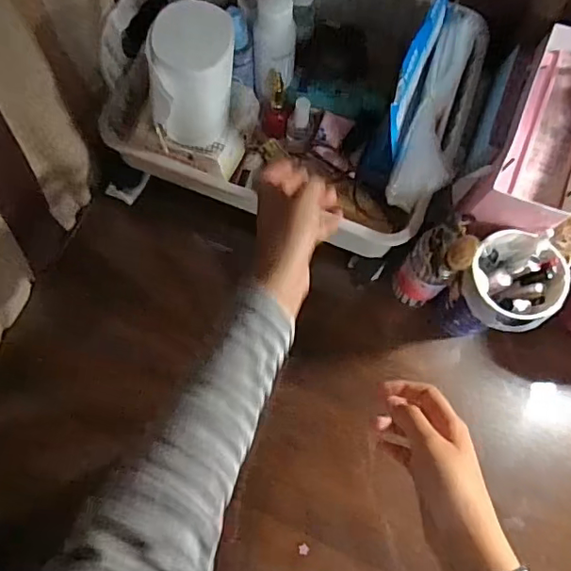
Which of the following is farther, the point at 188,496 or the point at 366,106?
the point at 366,106

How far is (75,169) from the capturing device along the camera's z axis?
23.97 inches

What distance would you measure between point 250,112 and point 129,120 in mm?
141

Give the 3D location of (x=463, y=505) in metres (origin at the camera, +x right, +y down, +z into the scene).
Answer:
(0.119, 0.147, 0.366)

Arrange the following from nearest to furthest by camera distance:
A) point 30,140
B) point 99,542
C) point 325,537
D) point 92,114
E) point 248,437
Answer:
point 99,542 < point 248,437 < point 30,140 < point 92,114 < point 325,537

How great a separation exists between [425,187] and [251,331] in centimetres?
27.3

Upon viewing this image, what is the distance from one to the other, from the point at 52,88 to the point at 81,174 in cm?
12.8

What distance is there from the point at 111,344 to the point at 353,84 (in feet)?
1.852

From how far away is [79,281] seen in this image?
847mm

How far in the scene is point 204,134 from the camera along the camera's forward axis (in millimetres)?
564

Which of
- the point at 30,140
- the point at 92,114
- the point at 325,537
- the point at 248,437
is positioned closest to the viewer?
the point at 248,437

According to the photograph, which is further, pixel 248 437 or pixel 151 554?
pixel 248 437

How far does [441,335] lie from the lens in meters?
0.657

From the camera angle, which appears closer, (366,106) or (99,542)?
(99,542)

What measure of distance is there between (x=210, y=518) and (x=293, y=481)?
537 mm

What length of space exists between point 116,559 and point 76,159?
0.436 meters

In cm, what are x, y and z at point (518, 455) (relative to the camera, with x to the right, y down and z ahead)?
(26.5, 19.3, 62.3)

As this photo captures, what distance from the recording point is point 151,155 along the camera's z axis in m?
0.606

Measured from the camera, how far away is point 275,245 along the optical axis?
1.375 feet

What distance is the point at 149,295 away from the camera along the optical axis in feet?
3.019

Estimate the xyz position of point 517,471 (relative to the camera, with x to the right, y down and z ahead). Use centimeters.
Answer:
(26.2, 21.0, 61.8)

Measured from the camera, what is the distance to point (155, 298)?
0.927 metres

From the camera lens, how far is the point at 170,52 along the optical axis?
477mm
